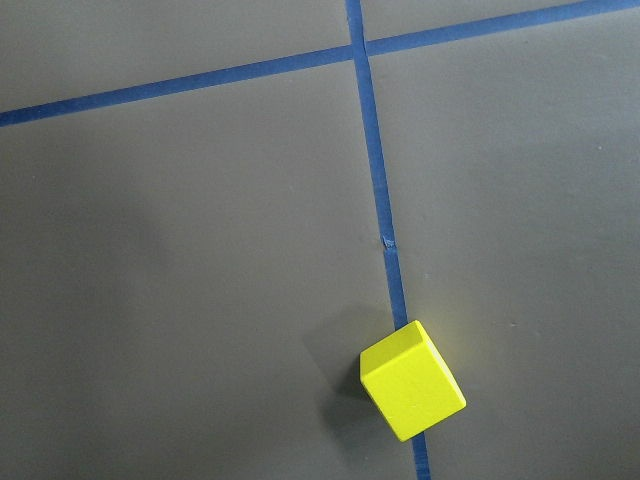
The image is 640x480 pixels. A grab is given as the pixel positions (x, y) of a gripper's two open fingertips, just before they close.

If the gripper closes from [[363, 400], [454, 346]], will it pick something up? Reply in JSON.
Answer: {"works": true}

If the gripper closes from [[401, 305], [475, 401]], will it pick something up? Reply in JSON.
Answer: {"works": true}

